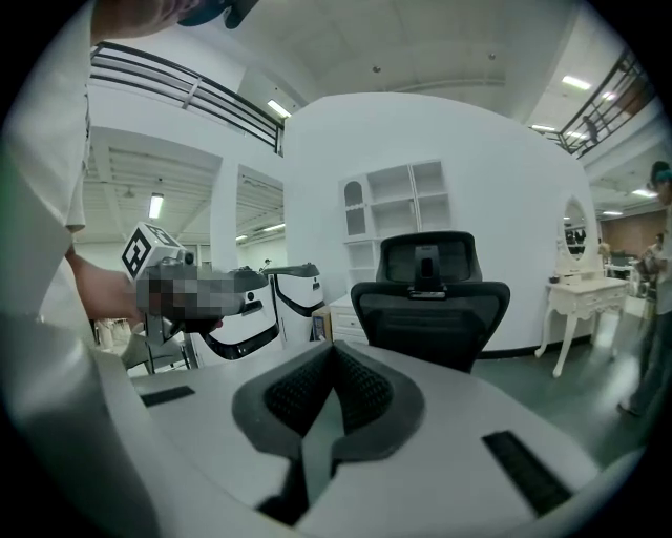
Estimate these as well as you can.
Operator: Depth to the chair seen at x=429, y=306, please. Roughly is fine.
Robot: It's roughly 0.42 meters from the lens.
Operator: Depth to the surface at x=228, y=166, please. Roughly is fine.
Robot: It's roughly 1.44 meters from the lens.
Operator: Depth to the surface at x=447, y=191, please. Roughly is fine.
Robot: It's roughly 1.10 meters from the lens.
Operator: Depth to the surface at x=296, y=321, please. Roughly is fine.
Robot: It's roughly 1.40 meters from the lens.
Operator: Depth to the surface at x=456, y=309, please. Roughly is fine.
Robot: It's roughly 0.38 meters from the lens.
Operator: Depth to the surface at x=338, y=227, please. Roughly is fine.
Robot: It's roughly 1.74 meters from the lens.
